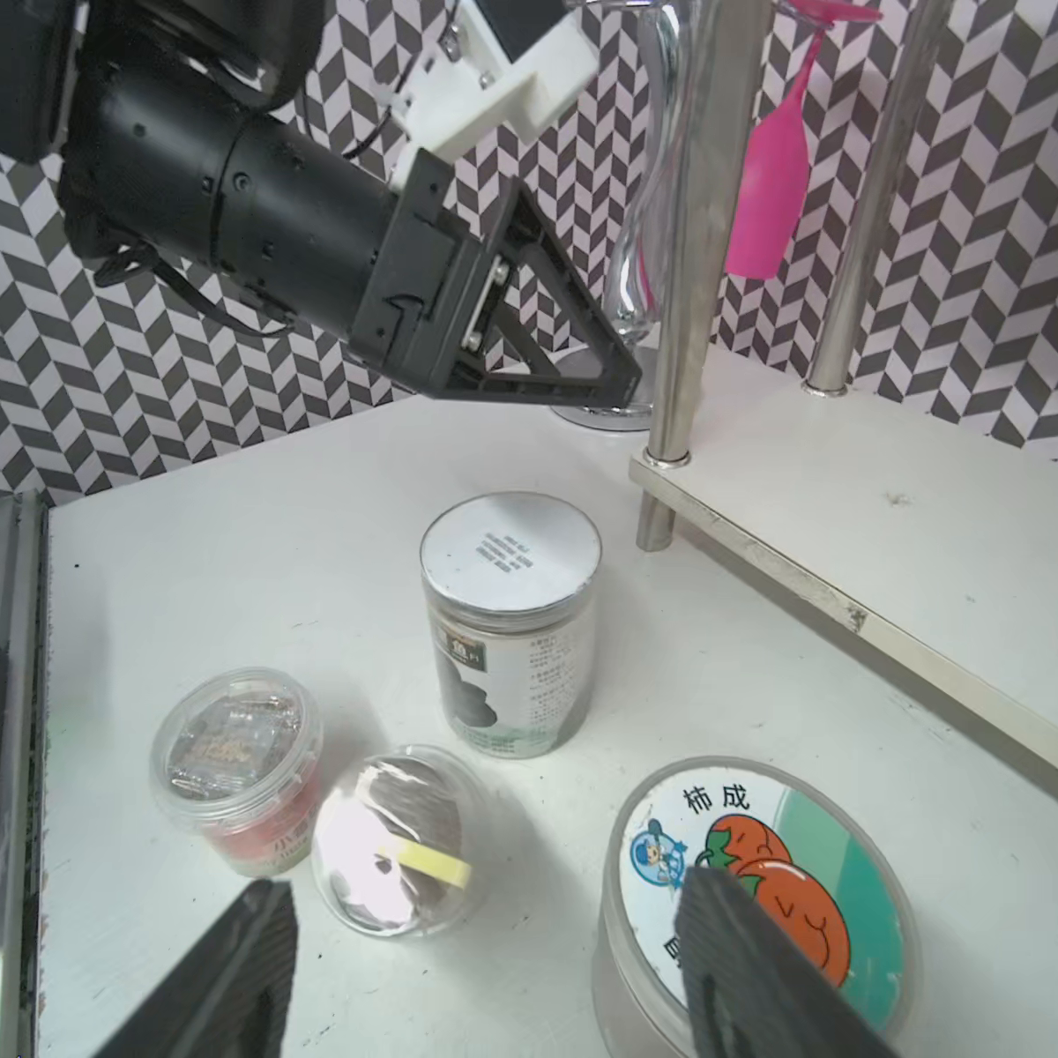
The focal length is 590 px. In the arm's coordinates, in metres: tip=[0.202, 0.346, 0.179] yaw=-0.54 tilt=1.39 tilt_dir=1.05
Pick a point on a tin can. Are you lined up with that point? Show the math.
Tin can: at (509, 556)
Where the gripper would land if lowered straight down: below the picture
Offset right in the picture ≈ 0.019 m
Offset up in the picture ≈ 0.162 m
Picture right, in the arm's axes = (cos(yaw), sin(yaw)) = (cos(-0.54), sin(-0.54)) = (0.858, -0.514)
Picture up, in the arm's axes = (-sin(yaw), cos(yaw)) = (0.514, 0.858)
Move = offset right × picture right + offset up × picture up = 0.019 × (0.858, -0.514) + 0.162 × (0.514, 0.858) = (0.100, 0.129) m
Goal = tip + move = (0.202, 0.346) + (0.100, 0.129) = (0.302, 0.475) m
Distance to move = √(0.100² + 0.129²) = 0.163 m
Lined up (within 0.02 m)? 0.163 ≥ 0.02, so no
